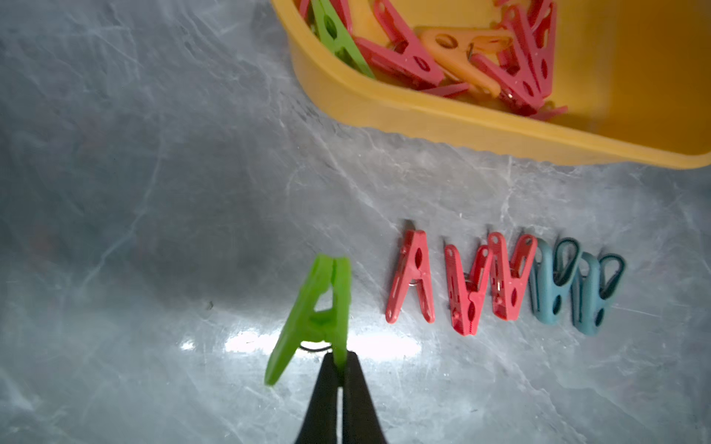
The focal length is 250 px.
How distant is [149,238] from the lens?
0.444ft

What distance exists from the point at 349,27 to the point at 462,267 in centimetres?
15.7

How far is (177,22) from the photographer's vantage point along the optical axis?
13.4 centimetres

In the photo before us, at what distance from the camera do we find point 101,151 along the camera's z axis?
13.0 centimetres

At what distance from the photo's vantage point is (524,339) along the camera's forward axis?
0.185 metres

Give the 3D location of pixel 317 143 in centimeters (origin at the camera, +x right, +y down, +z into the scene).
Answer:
(-1.6, -4.5, 15.0)

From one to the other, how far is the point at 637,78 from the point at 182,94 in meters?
0.287

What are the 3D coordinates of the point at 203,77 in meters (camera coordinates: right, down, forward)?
(-0.078, -0.075, 0.137)

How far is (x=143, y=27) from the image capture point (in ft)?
0.429

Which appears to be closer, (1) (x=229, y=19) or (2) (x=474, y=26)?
(1) (x=229, y=19)

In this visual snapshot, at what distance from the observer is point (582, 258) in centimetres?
18.1

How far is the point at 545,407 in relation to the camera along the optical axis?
0.191m

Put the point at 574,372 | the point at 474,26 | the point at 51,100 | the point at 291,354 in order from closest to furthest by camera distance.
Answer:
1. the point at 291,354
2. the point at 51,100
3. the point at 474,26
4. the point at 574,372

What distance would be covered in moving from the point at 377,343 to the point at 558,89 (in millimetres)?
211

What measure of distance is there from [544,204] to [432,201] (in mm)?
91

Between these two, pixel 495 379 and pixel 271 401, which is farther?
pixel 495 379

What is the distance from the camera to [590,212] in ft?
0.632

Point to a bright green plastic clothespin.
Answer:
(314, 319)
